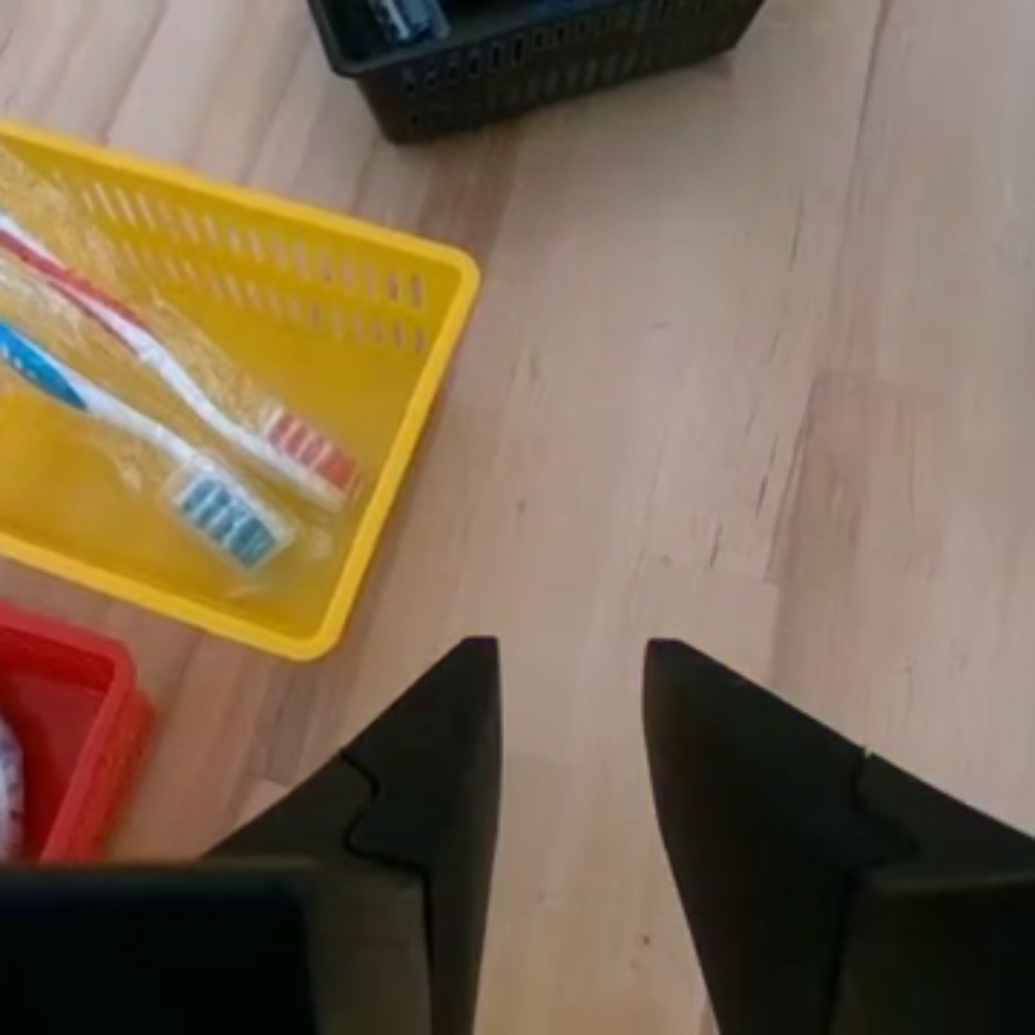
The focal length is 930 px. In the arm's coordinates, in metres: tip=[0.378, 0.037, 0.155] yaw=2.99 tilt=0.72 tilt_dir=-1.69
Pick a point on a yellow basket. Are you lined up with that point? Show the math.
Yellow basket: at (139, 375)
Where the gripper would land if it went straight down: (547, 805)
Error right in the picture ≈ -0.112 m
Error up in the picture ≈ 0.113 m
Picture right, in the arm's axes = (cos(yaw), sin(yaw)) = (cos(2.99), sin(2.99)) = (-0.989, 0.151)
Picture up, in the arm's axes = (-sin(yaw), cos(yaw)) = (-0.151, -0.989)
Move = error right × picture right + error up × picture up = -0.112 × (-0.989, 0.151) + 0.113 × (-0.151, -0.989) = (0.094, -0.129) m
Goal = tip + move = (0.378, 0.037) + (0.094, -0.129) = (0.472, -0.092) m
Distance to move = √(0.094² + (-0.129)²) = 0.160 m
Lined up (within 0.02 m)? 0.160 ≥ 0.02, so no
